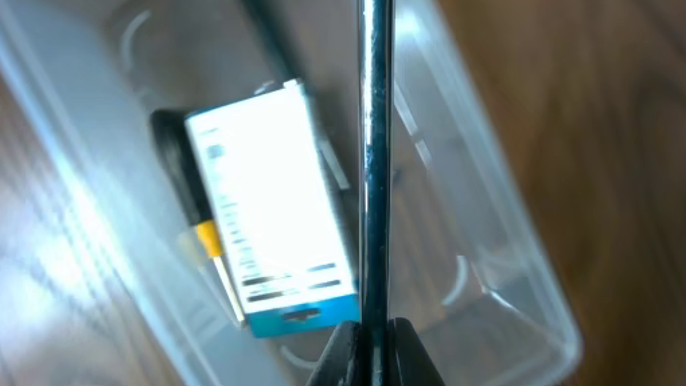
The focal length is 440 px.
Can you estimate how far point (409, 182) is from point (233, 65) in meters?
0.146
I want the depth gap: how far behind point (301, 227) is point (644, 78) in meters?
0.045
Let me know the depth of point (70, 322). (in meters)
0.308
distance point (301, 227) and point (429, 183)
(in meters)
0.102
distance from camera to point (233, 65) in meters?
0.300
